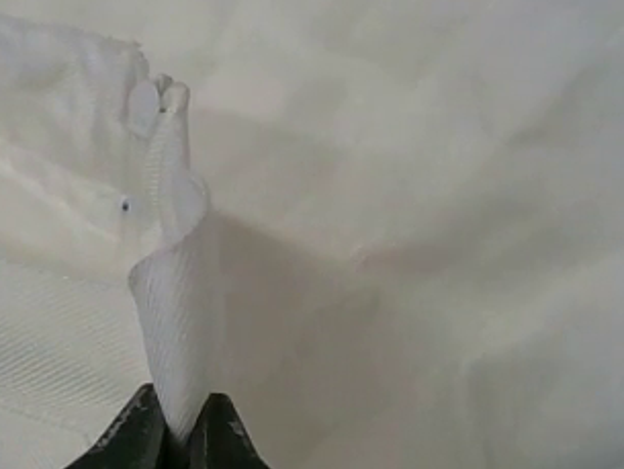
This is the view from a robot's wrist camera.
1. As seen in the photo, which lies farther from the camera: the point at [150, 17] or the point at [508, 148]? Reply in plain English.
The point at [150, 17] is further.
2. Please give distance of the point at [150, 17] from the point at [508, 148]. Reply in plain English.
Roughly 0.142 m in a straight line.
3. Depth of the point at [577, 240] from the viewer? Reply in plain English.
Maybe 0.257 m.
